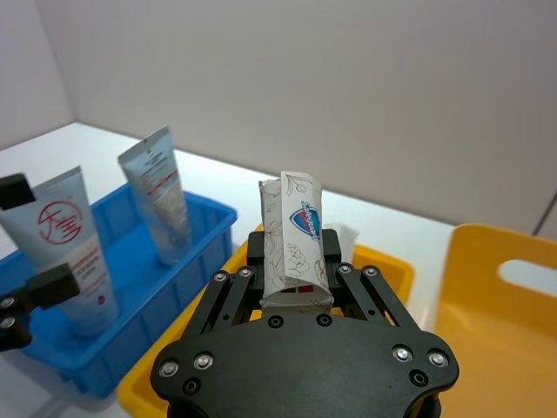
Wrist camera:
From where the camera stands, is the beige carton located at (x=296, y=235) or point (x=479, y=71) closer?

I'd say the beige carton located at (x=296, y=235).

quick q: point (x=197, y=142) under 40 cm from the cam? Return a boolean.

false

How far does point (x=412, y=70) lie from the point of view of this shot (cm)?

Estimated at 41.3 cm.

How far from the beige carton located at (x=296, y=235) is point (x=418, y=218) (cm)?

Around 42.6 cm, point to point.

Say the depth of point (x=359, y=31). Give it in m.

0.417 m, roughly.

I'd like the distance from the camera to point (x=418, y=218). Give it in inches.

It's roughly 20.6 in from the lens.

